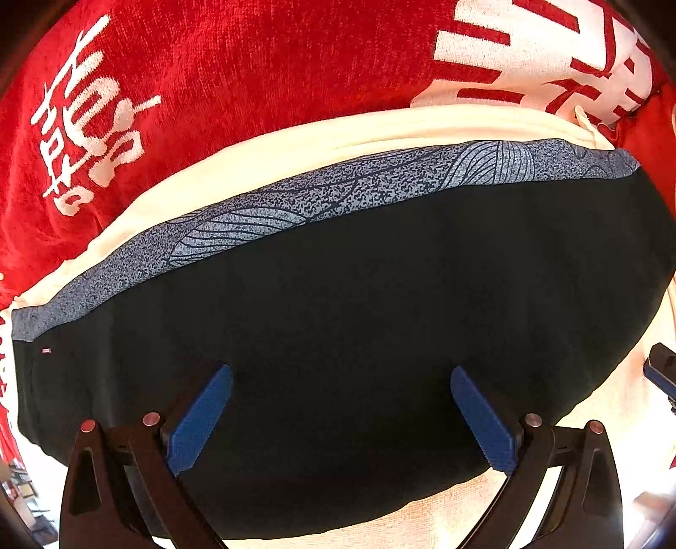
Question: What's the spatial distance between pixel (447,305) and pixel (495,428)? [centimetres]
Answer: 6.7 centimetres

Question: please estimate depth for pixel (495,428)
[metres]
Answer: 0.063 metres

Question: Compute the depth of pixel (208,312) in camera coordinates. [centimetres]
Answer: 13.5 centimetres

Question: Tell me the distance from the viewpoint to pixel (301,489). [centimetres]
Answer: 9.8 centimetres

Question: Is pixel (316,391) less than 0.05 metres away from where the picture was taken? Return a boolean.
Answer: false

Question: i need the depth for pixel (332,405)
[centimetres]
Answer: 10.9 centimetres

